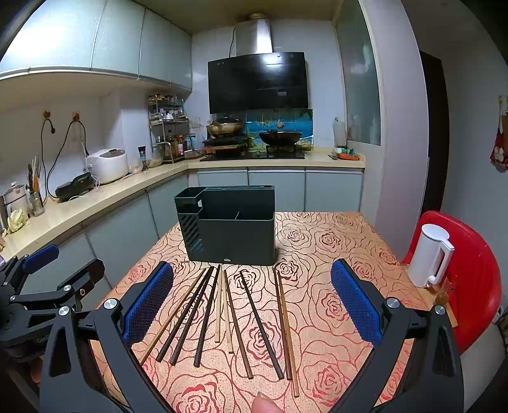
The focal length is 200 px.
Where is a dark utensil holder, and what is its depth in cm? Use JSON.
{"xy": [226, 224], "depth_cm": 39.4}
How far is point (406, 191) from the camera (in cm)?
79.7
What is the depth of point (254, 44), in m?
1.263
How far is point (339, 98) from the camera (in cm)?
138.1
